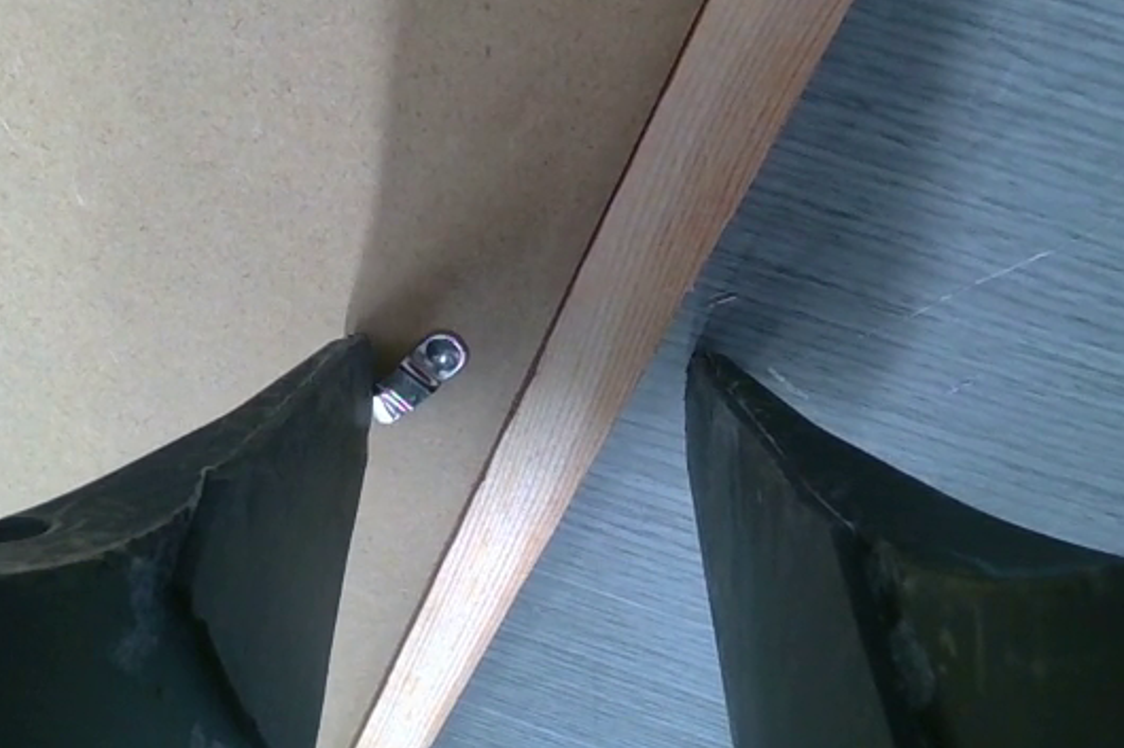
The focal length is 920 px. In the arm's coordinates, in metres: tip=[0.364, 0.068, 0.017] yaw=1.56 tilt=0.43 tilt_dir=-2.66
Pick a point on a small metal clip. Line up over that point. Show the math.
Small metal clip: at (427, 369)
Going straight down, the gripper lands at: (520, 365)
Offset right in the image ≈ -0.015 m
Offset up in the image ≈ -0.002 m
Image right, in the arm's axes = (cos(yaw), sin(yaw)) = (cos(1.56), sin(1.56)) = (0.011, 1.000)
Image up, in the arm's axes = (-sin(yaw), cos(yaw)) = (-1.000, 0.011)
Move = offset right * image right + offset up * image up = -0.015 * (0.011, 1.000) + (-0.002) * (-1.000, 0.011) = (0.002, -0.015) m
Goal = tip + move = (0.364, 0.068) + (0.002, -0.015) = (0.366, 0.053) m
Distance to move = sqrt(0.002^2 + (-0.015)^2) = 0.015 m
Lined up before moving (within 0.02 m)? 0.015 < 0.02, so yes
